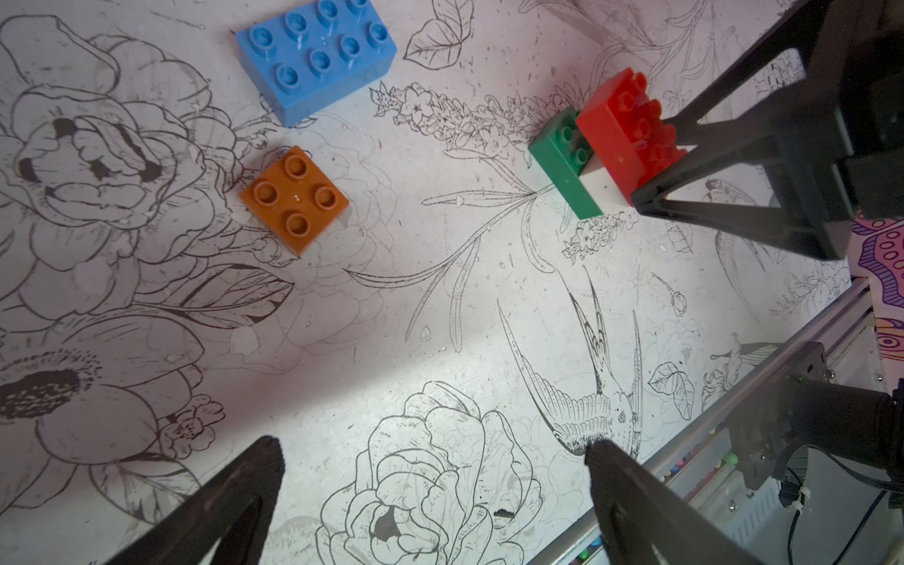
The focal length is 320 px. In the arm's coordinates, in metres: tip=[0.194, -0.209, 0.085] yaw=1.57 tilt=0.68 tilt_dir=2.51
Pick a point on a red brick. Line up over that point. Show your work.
Red brick: at (621, 127)
Going straight down, the gripper lands at: (374, 391)
Gap right in the image ≈ 0.115 m
Gap up in the image ≈ 0.128 m
Image right, in the arm's axes = (cos(yaw), sin(yaw)) = (cos(1.57), sin(1.57)) = (0.001, 1.000)
Image up, in the arm's axes = (-sin(yaw), cos(yaw)) = (-1.000, 0.001)
Move = gap right × image right + gap up × image up = 0.115 × (0.001, 1.000) + 0.128 × (-1.000, 0.001) = (-0.128, 0.115) m
New position = tip + move = (0.194, -0.209) + (-0.128, 0.115) = (0.066, -0.094) m
Distance to move = √((-0.128)² + 0.115²) = 0.172 m
Already lined up (within 0.02 m)? 0.172 ≥ 0.02, so no
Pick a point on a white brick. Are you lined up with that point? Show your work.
White brick: at (603, 183)
Going straight down, the gripper lands at: (374, 391)
Gap right in the image ≈ 0.132 m
Gap up in the image ≈ 0.110 m
Image right, in the arm's axes = (cos(yaw), sin(yaw)) = (cos(1.57), sin(1.57)) = (0.001, 1.000)
Image up, in the arm's axes = (-sin(yaw), cos(yaw)) = (-1.000, 0.001)
Move = gap right × image right + gap up × image up = 0.132 × (0.001, 1.000) + 0.110 × (-1.000, 0.001) = (-0.110, 0.132) m
New position = tip + move = (0.194, -0.209) + (-0.110, 0.132) = (0.084, -0.077) m
Distance to move = √((-0.110)² + 0.132²) = 0.172 m
Lined up (within 0.02 m)? 0.172 ≥ 0.02, so no
